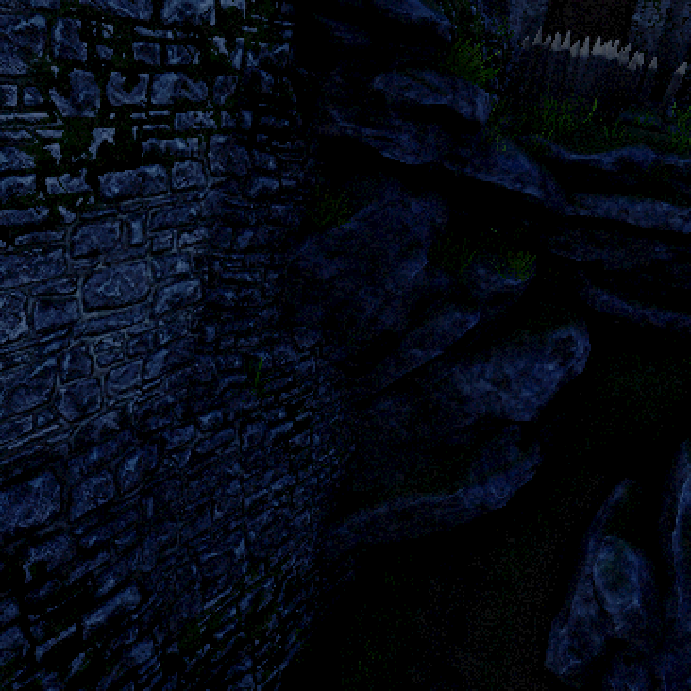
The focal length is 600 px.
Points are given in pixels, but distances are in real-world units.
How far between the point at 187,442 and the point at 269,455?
1865 mm

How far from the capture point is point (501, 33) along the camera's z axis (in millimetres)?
12058

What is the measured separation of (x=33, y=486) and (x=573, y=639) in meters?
8.86

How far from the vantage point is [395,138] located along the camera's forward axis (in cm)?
914

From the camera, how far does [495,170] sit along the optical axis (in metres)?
11.1

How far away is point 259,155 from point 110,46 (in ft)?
8.31

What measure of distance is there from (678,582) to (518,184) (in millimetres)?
7628

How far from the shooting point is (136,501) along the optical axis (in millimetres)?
8557

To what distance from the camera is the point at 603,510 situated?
12.4 metres

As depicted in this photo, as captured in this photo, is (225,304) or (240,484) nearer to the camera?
(225,304)

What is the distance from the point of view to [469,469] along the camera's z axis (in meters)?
12.2

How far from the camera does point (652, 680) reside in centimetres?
1024

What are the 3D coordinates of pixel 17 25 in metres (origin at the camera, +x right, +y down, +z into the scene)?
(-2.98, -2.95, 5.46)

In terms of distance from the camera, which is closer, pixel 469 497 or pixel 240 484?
pixel 240 484

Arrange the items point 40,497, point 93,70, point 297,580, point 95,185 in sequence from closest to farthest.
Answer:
point 93,70
point 95,185
point 40,497
point 297,580

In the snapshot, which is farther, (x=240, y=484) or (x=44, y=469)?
(x=240, y=484)

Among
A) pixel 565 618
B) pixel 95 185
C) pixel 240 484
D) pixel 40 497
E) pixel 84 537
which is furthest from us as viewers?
pixel 565 618

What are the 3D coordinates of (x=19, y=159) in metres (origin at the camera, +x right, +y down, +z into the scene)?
(-3.15, -1.85, 5.96)

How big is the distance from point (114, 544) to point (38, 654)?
1340mm

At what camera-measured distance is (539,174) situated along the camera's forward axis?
11.6m

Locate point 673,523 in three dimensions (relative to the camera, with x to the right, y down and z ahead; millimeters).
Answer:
(5989, 3184, 11010)

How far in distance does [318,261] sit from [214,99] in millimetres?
3193

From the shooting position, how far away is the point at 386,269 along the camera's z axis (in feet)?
34.8
